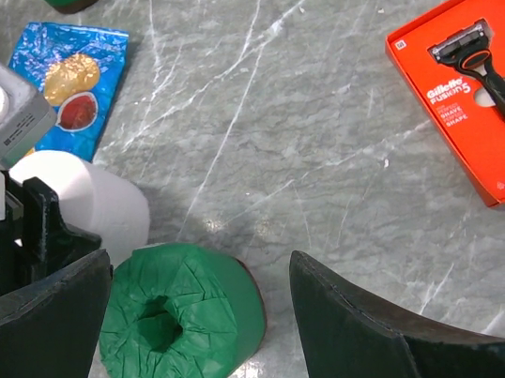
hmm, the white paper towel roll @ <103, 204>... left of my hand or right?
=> left
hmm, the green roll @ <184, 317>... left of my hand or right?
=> left
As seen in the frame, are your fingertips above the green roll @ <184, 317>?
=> yes
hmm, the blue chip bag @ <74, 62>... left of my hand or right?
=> left
